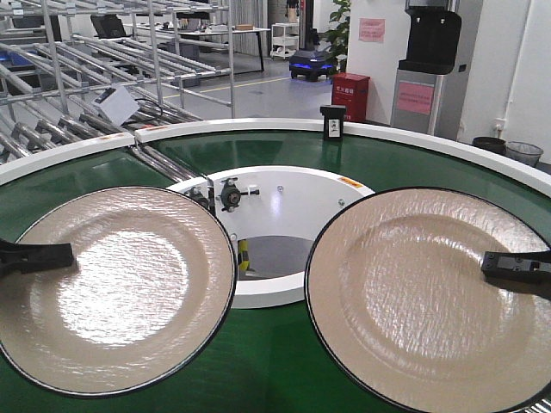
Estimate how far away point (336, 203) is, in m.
1.233
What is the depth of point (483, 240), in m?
0.412
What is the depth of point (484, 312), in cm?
37.7
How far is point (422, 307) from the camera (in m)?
0.389
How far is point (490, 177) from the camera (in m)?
1.357
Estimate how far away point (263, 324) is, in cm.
74.0
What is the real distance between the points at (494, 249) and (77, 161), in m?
1.414
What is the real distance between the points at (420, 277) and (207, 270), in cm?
21.2
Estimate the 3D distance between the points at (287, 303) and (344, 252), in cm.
38.1
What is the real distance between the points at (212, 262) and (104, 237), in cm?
12.7
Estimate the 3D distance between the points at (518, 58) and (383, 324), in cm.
336.6
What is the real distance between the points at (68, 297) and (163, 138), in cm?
129.2
